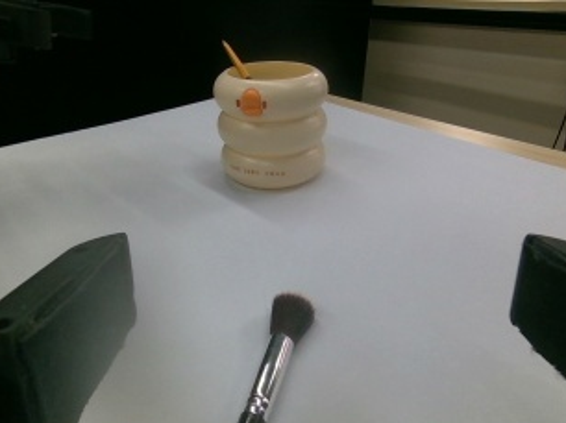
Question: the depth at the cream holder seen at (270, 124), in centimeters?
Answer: 33.8

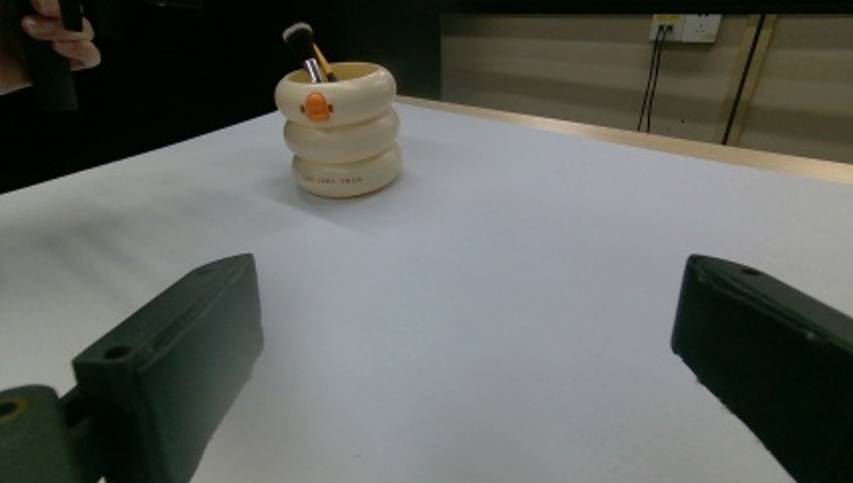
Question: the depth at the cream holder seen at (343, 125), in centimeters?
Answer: 34.8

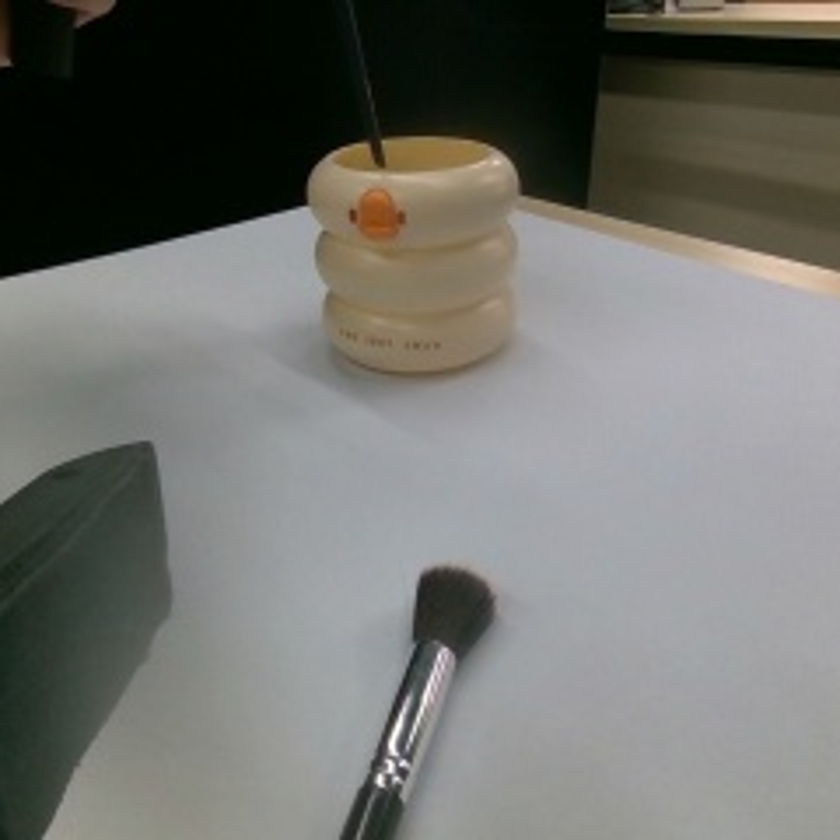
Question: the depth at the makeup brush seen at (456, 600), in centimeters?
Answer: 22.8

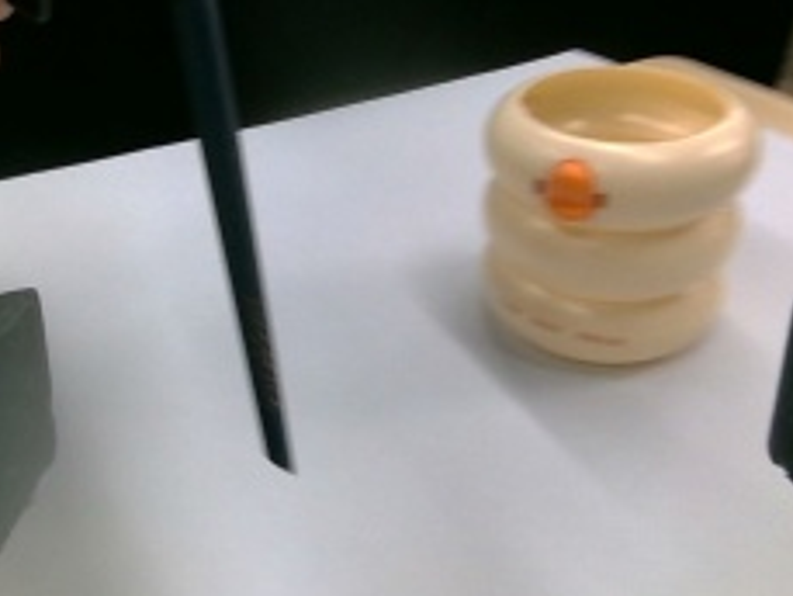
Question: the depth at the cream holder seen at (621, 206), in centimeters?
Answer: 26.4

